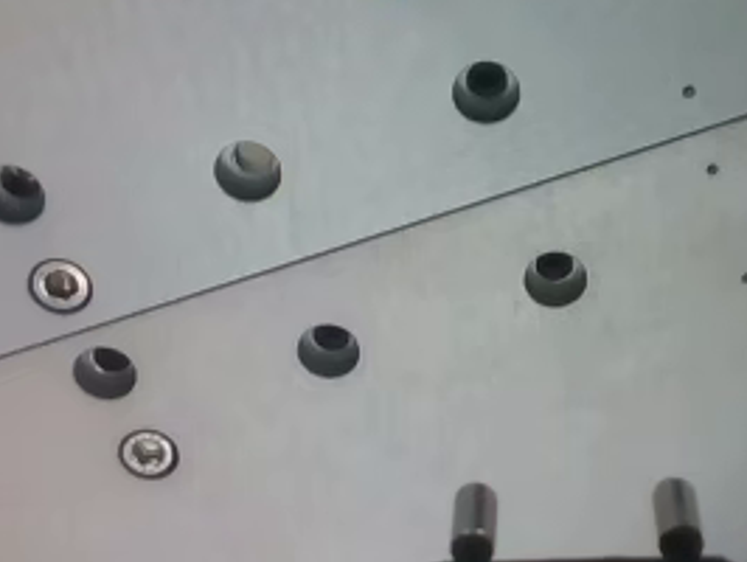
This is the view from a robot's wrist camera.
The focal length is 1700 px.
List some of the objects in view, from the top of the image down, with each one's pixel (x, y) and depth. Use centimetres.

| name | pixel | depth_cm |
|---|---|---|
| metal hex bolt | [65, 288] | 48.6 |
| metal hex bolt | [144, 453] | 51.1 |

